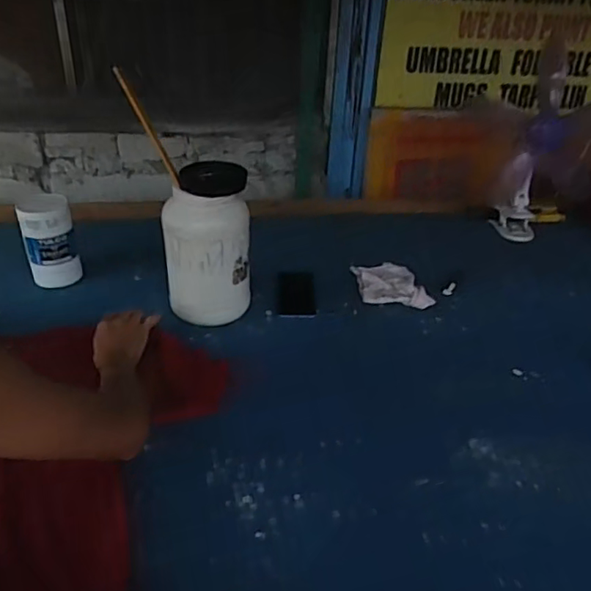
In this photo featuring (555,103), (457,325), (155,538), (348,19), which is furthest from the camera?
(348,19)

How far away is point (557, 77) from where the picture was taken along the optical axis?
1196 mm

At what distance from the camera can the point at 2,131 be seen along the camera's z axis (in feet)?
5.064

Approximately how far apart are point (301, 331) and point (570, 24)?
1215 mm

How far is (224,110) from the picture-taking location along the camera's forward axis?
1.624 metres

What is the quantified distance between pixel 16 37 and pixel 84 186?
418mm

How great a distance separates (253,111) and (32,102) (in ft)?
2.034

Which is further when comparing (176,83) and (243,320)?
(176,83)

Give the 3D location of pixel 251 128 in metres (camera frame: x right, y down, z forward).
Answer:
(-0.130, -0.490, 1.647)

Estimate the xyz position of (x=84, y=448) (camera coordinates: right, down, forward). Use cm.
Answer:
(-22.3, 16.2, 59.3)

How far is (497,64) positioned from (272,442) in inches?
51.72

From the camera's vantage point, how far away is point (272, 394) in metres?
0.891

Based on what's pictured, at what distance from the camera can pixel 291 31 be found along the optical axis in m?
1.504

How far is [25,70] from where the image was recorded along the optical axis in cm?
155.1

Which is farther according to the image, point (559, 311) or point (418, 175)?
point (418, 175)

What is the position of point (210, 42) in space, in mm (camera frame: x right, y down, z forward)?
(-233, -698, 1545)

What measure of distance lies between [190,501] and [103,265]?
0.665m

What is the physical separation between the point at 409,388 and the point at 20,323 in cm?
73.0

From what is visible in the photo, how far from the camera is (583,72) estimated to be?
65.00 inches

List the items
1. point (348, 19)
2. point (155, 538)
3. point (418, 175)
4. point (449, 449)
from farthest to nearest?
point (418, 175) > point (348, 19) > point (449, 449) > point (155, 538)

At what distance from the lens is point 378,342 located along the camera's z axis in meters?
1.007

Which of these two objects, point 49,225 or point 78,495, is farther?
point 49,225

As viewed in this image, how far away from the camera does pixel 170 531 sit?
0.677 metres
